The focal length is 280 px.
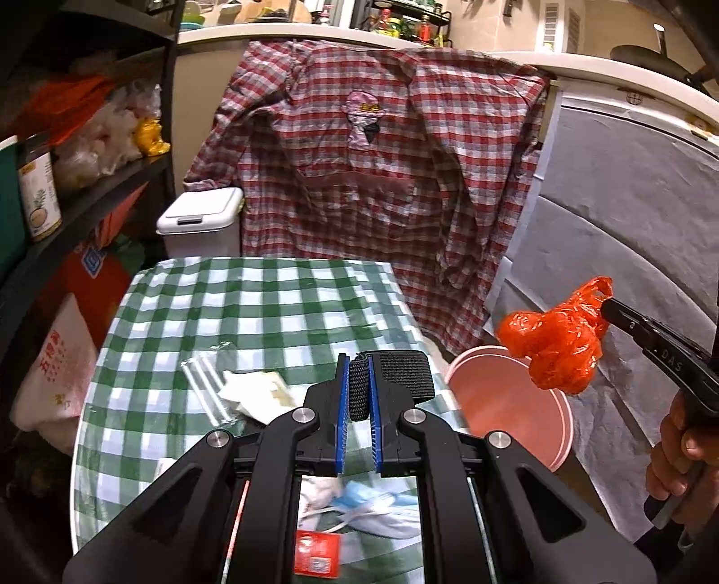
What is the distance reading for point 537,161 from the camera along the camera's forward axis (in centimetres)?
42.7

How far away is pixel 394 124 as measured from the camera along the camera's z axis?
551mm

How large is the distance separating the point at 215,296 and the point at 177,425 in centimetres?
21.3

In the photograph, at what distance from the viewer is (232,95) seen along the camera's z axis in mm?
514

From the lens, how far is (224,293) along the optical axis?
15.46 inches

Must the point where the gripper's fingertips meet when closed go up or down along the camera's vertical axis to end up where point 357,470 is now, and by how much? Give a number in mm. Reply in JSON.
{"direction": "down", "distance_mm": 138}

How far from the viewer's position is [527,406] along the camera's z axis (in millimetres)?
424

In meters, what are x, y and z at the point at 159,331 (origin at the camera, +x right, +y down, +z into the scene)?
(-0.278, 0.054, 0.308)

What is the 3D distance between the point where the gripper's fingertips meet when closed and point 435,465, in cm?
7.9

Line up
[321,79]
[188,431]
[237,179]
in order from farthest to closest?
[237,179]
[321,79]
[188,431]

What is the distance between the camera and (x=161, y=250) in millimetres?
707

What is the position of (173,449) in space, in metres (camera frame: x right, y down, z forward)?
(-0.189, 0.159, 0.198)

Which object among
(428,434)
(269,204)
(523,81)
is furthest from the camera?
(269,204)

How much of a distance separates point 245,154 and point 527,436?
0.925 metres

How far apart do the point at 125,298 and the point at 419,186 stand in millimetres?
647

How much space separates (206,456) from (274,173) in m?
0.776

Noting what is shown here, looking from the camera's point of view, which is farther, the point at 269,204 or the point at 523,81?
the point at 269,204

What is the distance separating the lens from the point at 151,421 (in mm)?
213

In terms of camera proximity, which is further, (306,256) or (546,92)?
(306,256)

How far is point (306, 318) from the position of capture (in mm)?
384

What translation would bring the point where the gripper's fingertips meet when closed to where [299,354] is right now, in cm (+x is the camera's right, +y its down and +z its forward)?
(-7.5, 4.2, 20.2)

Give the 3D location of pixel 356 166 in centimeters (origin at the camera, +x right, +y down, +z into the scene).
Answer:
(-0.9, -31.5, 64.1)

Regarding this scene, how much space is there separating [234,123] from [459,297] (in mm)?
737

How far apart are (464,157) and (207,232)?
0.566 m

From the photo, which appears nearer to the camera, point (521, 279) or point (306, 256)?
point (521, 279)

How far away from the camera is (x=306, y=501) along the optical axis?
193 mm

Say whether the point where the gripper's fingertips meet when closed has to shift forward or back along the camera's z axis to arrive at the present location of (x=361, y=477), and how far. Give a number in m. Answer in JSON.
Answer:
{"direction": "forward", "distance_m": 0.093}
